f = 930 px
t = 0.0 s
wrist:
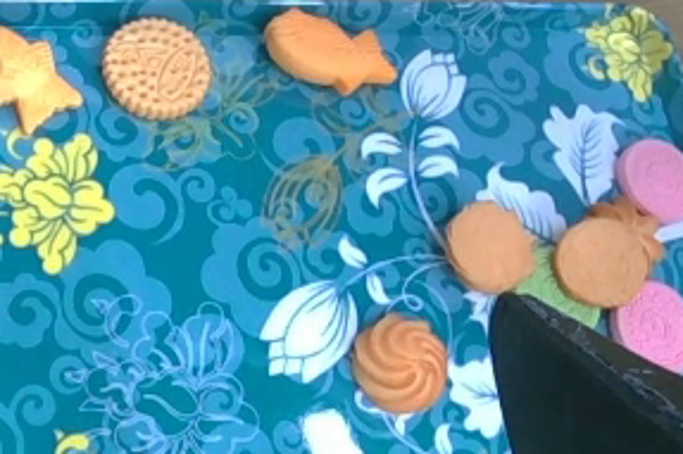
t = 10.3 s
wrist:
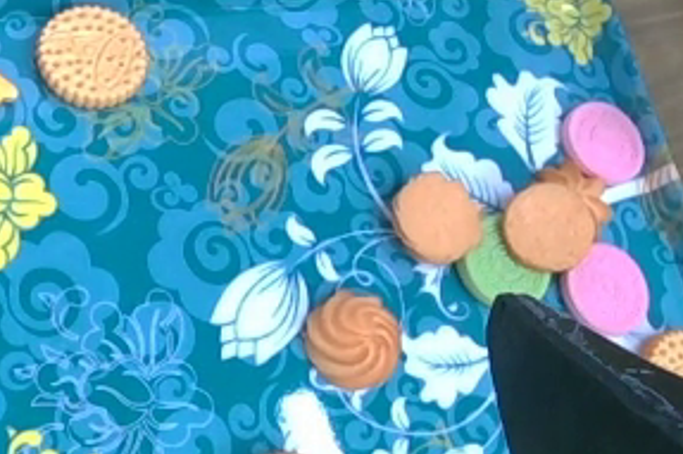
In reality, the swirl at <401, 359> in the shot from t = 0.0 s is 1.6 inches wide.
